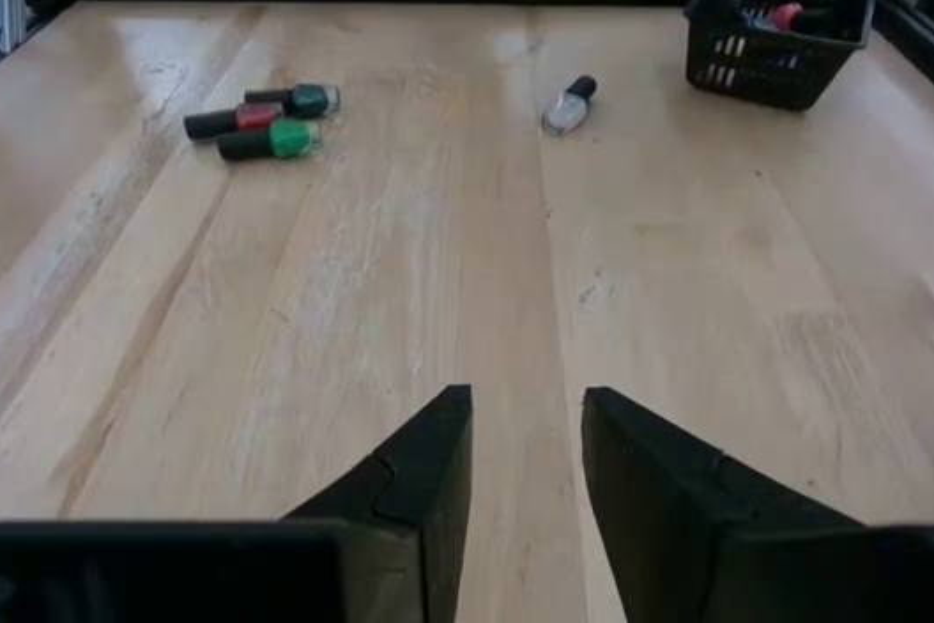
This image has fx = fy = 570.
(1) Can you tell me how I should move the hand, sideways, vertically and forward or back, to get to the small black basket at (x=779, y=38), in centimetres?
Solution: 18.4 cm right / 8.9 cm up / 30.0 cm forward
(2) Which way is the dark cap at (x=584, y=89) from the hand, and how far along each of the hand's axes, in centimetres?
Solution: 6.7 cm right / 5.8 cm up / 32.1 cm forward
